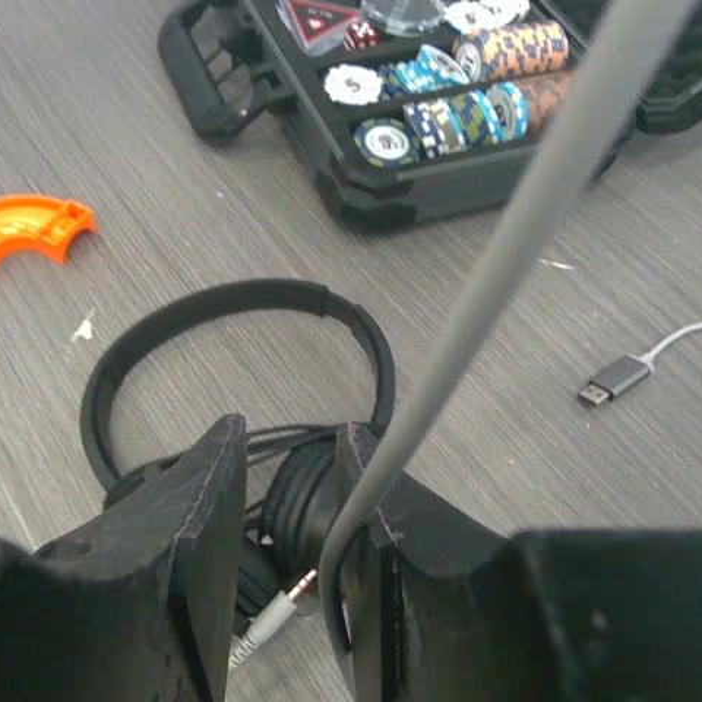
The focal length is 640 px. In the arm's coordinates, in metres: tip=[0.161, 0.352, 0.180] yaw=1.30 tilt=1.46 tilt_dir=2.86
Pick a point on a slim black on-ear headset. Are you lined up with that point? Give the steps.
Slim black on-ear headset: at (288, 519)
Where the gripper would land if lowered straight down: (265, 568)
Offset right in the picture: about 0.008 m
Offset up in the picture: about 0.017 m
Picture right, in the arm's axes = (cos(yaw), sin(yaw)) = (cos(1.30), sin(1.30)) = (0.267, 0.964)
Picture up, in the arm's axes = (-sin(yaw), cos(yaw)) = (-0.964, 0.267)
Move = offset right * picture right + offset up * picture up = 0.008 * (0.267, 0.964) + 0.017 * (-0.964, 0.267) = (-0.014, 0.012) m
Target = tip + move = (0.161, 0.352) + (-0.014, 0.012) = (0.147, 0.364) m
Length of the move = sqrt((-0.014)^2 + 0.012^2) = 0.018 m
Lined up (within 0.02 m)? 0.018 < 0.02, so yes
